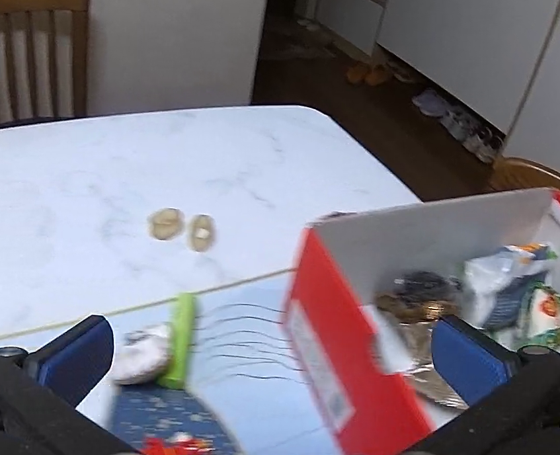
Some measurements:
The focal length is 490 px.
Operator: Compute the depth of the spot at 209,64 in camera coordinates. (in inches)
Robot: 53 inches or so.
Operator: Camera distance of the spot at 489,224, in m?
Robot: Estimated at 0.42 meters.
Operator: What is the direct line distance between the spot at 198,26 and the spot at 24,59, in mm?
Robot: I'd say 477 millimeters.
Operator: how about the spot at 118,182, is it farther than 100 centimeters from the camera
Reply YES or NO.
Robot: NO
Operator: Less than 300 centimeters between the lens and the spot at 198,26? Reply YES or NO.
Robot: YES
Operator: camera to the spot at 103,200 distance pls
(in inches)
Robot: About 18 inches.
